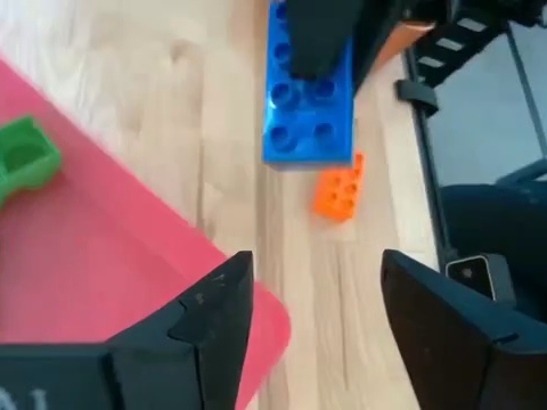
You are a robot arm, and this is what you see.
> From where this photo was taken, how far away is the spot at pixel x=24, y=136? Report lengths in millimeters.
221 mm
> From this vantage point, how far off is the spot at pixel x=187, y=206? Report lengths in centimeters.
28.1 cm
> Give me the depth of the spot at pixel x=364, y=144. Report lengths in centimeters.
36.7 cm
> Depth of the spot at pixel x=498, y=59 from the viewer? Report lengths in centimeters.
200.4 cm
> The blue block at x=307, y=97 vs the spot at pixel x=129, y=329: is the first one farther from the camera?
Yes
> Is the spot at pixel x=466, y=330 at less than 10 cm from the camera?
Yes
